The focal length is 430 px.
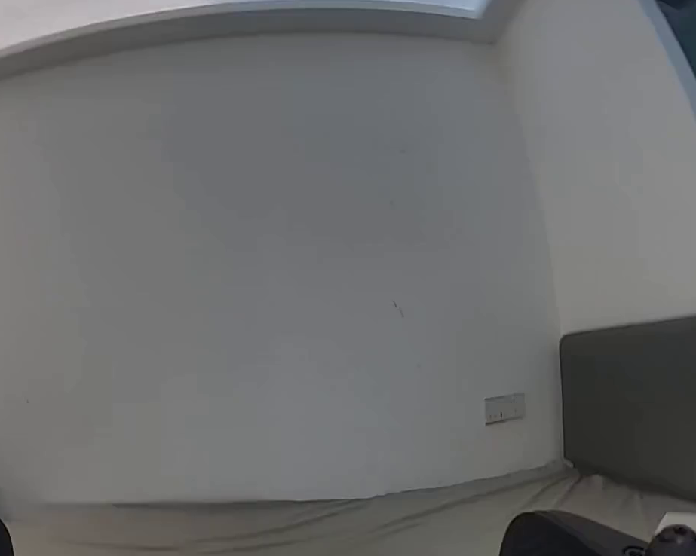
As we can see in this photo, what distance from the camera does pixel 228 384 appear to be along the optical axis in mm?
1367

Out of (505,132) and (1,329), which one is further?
(505,132)

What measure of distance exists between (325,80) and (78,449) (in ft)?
5.719

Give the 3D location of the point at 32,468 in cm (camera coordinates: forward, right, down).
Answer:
(117.7, -114.9, 71.6)

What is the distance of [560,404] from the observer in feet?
5.016

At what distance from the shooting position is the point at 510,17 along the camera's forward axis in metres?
1.627

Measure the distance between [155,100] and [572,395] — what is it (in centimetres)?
203.0

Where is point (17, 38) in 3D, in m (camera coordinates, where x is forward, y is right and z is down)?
(1.444, -1.520, -1.235)

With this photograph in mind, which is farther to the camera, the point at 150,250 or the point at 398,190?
the point at 398,190

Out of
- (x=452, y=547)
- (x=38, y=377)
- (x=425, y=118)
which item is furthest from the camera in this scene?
(x=425, y=118)

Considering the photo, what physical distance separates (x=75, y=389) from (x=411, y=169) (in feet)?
4.947

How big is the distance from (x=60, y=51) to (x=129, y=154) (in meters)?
0.689

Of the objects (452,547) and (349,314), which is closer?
(452,547)

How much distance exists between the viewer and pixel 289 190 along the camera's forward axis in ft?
5.068

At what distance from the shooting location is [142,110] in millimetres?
1541

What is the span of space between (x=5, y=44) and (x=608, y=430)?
305.5 centimetres

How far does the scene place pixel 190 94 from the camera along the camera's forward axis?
158.3cm

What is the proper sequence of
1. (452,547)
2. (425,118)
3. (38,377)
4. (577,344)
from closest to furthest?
(452,547)
(38,377)
(577,344)
(425,118)

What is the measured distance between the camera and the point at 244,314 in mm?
1425

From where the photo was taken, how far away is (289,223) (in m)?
1.517

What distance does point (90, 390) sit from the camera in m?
1.283

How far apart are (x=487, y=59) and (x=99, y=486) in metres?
2.447

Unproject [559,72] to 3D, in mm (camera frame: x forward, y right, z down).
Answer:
(1427, 836, -777)
